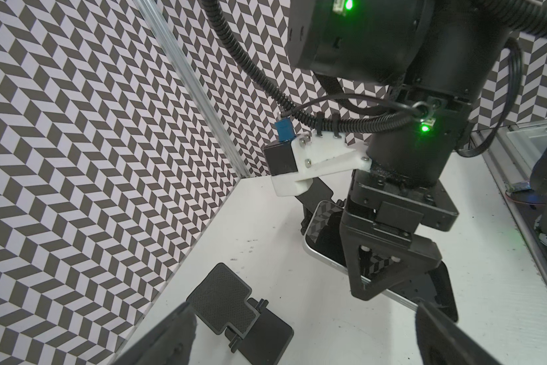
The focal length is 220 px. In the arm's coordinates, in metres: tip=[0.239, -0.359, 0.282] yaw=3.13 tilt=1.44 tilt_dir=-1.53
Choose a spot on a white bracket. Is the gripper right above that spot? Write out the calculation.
White bracket: at (324, 156)
Spot straight below the gripper: below the picture
Offset right in the picture ≈ 0.025 m
Offset up in the picture ≈ 0.110 m
Picture right, in the arm's axes = (cos(yaw), sin(yaw)) = (cos(3.13), sin(3.13)) = (-1.000, 0.012)
Picture up, in the arm's axes = (-sin(yaw), cos(yaw)) = (-0.012, -1.000)
Move = offset right * picture right + offset up * picture up = 0.025 * (-1.000, 0.012) + 0.110 * (-0.012, -1.000) = (-0.026, -0.110) m
New position = tip + move = (0.239, -0.359) + (-0.026, -0.110) = (0.213, -0.469) m
Length of the move = sqrt((-0.026)^2 + (-0.110)^2) = 0.113 m
Lined up (within 0.02 m)? 0.113 >= 0.02, so no
